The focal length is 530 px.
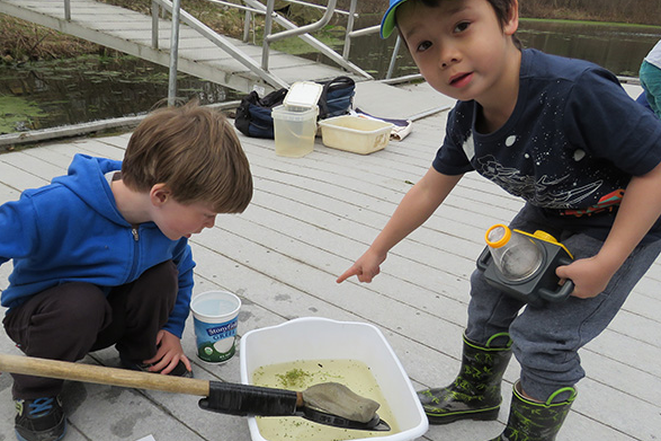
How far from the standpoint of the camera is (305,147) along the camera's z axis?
2.96 m

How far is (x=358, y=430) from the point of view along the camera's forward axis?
3.67 feet

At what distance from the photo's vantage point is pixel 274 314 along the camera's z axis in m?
1.57

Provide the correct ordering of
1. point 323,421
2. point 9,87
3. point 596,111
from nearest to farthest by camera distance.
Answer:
point 596,111 → point 323,421 → point 9,87

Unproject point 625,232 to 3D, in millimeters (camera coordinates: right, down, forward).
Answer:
(489, 21, 893)

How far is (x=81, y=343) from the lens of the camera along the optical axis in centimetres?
105

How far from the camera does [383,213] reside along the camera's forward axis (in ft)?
7.56

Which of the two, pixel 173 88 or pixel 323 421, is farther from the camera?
pixel 173 88

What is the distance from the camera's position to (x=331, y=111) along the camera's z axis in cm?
337

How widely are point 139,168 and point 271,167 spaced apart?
1.69 metres

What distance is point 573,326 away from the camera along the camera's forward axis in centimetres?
101

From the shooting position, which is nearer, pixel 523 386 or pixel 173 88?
pixel 523 386

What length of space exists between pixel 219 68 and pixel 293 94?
1.10 meters

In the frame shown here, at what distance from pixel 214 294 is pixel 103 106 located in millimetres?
3972

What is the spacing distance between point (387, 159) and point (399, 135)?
1.38 ft

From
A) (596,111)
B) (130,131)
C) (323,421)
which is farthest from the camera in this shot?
(130,131)

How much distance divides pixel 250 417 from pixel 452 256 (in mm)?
1201

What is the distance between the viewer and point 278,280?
173cm

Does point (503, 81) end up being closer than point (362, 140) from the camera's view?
Yes

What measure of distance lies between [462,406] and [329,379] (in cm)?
32

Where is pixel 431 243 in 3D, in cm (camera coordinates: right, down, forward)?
(40, 9, 209)

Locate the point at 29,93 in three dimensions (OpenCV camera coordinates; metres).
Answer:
(-2.88, -1.22, 4.93)

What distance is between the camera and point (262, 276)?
1743mm
